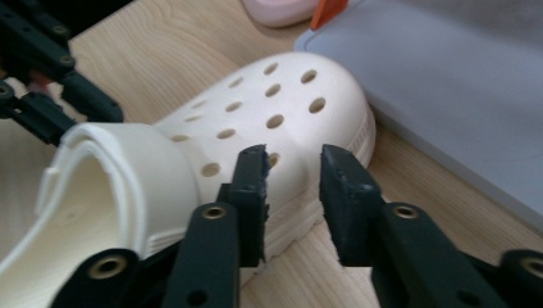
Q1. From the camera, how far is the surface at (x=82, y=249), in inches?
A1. Around 6.1 in

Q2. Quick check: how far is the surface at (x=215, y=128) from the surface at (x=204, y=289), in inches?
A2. Around 4.1 in

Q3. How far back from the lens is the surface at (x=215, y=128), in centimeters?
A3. Around 14.6 cm

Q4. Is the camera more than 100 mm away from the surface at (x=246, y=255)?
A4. No

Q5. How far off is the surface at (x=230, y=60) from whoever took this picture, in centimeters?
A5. Around 26.6 cm

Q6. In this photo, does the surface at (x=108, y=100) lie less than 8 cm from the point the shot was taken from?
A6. No

